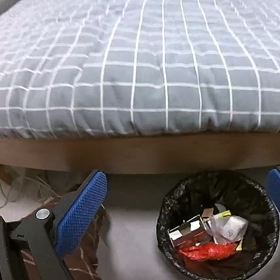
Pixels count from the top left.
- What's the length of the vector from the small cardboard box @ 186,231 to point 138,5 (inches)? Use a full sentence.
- The estimated distance from point 138,5 to the small cardboard box @ 186,231 is 22.8 in.
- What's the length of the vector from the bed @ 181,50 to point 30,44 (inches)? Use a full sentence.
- The estimated distance from point 30,44 to the bed @ 181,50 is 13.2 in.
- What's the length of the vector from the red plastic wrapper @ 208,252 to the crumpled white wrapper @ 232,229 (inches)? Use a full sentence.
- The estimated distance from the crumpled white wrapper @ 232,229 to the red plastic wrapper @ 208,252 is 3.9 in.
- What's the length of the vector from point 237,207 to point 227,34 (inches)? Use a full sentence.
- The estimated distance from point 227,34 to point 237,207 is 18.0 in.
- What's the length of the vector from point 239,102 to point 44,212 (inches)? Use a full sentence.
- The estimated distance from point 44,212 to point 239,102 is 10.8 in.
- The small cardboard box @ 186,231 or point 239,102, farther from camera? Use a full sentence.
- In terms of distance to the camera, between the small cardboard box @ 186,231 and point 239,102 the larger belongs to the small cardboard box @ 186,231.
